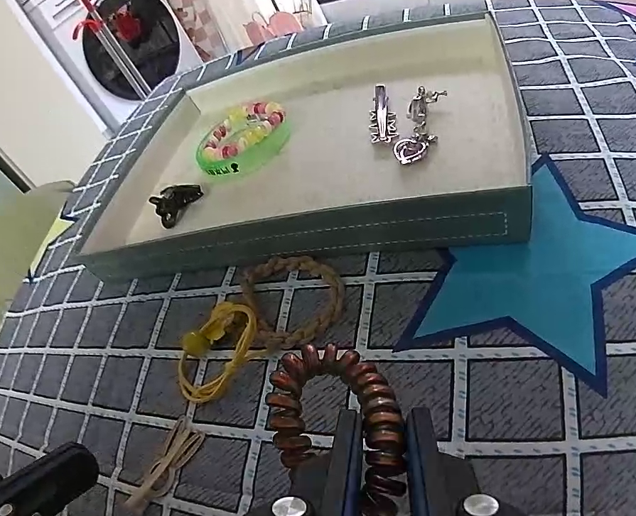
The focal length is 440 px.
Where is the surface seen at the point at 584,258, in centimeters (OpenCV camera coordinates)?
(11.9, -0.3, 17.1)

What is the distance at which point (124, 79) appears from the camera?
1.46 metres

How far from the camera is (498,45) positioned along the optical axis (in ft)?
0.85

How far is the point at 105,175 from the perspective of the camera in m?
0.44

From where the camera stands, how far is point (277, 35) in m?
1.71

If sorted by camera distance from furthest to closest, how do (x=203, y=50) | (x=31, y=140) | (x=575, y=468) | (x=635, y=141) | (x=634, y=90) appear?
1. (x=203, y=50)
2. (x=31, y=140)
3. (x=634, y=90)
4. (x=635, y=141)
5. (x=575, y=468)

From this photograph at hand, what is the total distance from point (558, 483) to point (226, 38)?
215.9 cm

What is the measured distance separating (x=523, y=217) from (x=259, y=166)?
7.38 inches

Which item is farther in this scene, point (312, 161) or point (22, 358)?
point (22, 358)

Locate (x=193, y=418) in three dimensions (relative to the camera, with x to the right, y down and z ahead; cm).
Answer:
(-6.4, 7.7, 20.0)

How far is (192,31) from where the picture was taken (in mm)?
1749

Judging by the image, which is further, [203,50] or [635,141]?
[203,50]

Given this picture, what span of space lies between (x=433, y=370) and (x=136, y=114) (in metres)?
0.51

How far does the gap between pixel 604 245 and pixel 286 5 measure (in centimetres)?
198.2

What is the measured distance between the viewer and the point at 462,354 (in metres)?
0.17

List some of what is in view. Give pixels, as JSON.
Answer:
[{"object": "brown coil tie", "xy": [335, 391]}]

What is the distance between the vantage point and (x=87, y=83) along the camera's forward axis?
133.2 cm

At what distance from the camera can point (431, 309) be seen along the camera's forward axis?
0.610 feet
